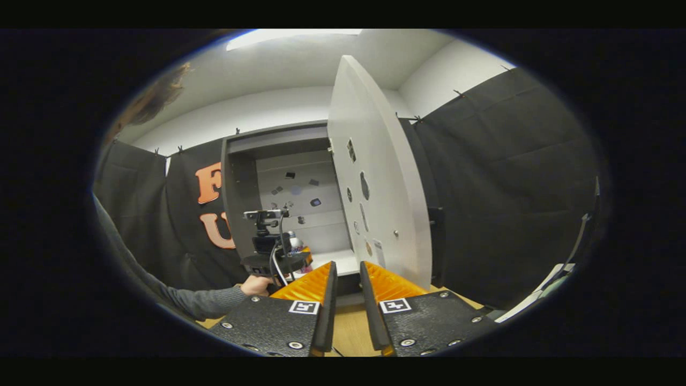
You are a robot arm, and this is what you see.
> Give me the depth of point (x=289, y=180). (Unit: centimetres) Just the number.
79.6
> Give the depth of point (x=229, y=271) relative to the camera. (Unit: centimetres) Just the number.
82.6
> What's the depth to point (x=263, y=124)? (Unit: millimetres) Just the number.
895
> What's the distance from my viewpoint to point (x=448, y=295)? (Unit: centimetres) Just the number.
6.2
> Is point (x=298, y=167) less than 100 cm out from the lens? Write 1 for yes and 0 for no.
1
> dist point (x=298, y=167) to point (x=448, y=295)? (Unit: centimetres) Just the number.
84.6
